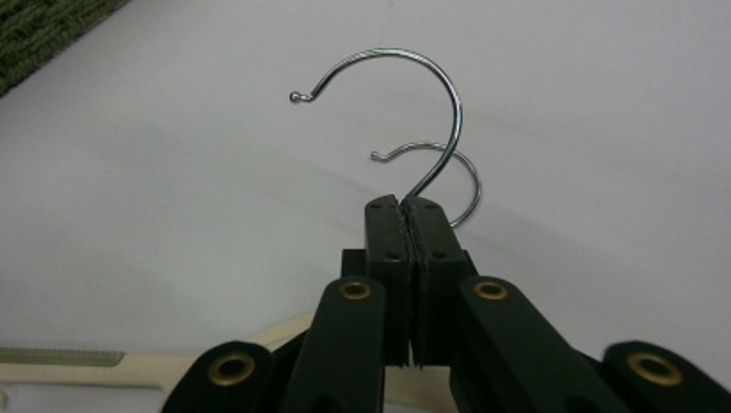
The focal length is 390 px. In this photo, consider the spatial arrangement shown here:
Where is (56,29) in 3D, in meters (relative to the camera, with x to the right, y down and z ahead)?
(-0.190, -0.109, 0.236)

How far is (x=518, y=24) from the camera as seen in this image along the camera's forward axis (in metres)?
0.224

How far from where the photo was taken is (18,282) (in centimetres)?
16.8

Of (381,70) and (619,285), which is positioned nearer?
(619,285)

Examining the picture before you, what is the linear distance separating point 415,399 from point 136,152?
180 millimetres

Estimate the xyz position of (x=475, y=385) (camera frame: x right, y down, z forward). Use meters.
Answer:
(0.019, 0.031, 0.068)

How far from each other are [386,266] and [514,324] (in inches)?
1.05

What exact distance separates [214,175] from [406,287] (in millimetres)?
140

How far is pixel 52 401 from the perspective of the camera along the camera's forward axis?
142mm

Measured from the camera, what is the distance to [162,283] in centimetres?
16.2

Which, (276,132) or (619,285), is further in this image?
(276,132)

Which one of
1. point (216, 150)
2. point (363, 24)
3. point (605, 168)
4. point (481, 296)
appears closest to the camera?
point (481, 296)

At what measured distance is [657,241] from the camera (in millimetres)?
153

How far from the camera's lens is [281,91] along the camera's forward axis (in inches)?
8.38

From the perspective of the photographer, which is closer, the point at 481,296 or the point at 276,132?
the point at 481,296

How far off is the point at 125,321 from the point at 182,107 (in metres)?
0.116

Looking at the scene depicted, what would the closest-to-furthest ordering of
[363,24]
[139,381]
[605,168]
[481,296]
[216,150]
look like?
[481,296]
[139,381]
[605,168]
[216,150]
[363,24]

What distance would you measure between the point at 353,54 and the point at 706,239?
0.617 feet

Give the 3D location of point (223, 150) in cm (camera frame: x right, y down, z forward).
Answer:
(-7.2, -2.8, 19.5)

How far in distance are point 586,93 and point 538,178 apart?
6.1cm

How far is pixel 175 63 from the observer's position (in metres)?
0.232

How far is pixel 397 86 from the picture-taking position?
0.207 m

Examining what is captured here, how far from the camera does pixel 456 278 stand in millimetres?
78
